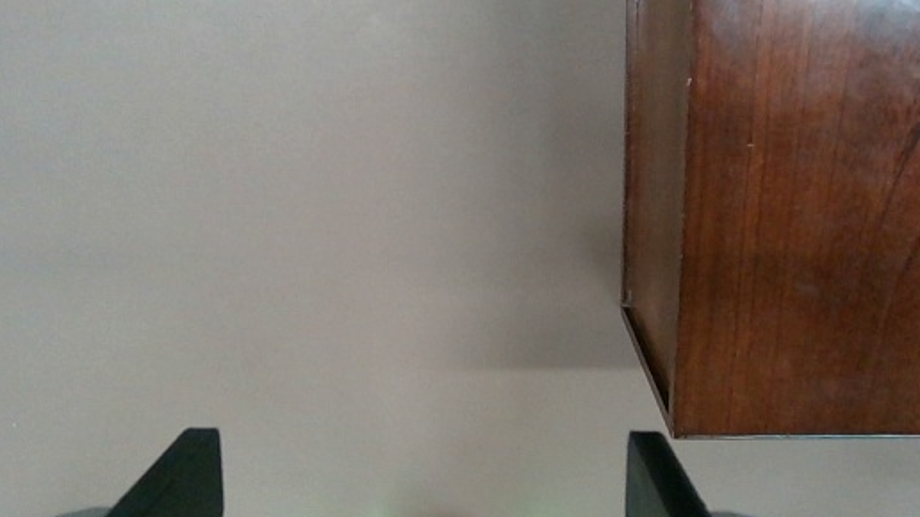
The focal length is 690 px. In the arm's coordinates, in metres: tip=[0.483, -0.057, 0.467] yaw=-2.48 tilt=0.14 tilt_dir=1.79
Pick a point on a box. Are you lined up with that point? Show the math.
Box: pixel (835, 147)
Spot straight below the gripper: (487, 164)
Offset right in the picture ~ 0.208 m
Offset up in the picture ~ 0.041 m
Picture right, in the arm's axes = (cos(yaw), sin(yaw)) = (cos(-2.48), sin(-2.48)) = (-0.789, -0.614)
Picture up, in the arm's axes = (-sin(yaw), cos(yaw)) = (0.614, -0.789)
Move = offset right * picture right + offset up * picture up = 0.208 * (-0.789, -0.614) + 0.041 * (0.614, -0.789) = (-0.139, -0.160) m
Goal = tip + move = (0.483, -0.057) + (-0.139, -0.160) = (0.344, -0.217) m
Distance to move = sqrt((-0.139)**2 + (-0.160)**2) = 0.212 m
Lined up (within 0.02 m)? 0.212 >= 0.02, so no
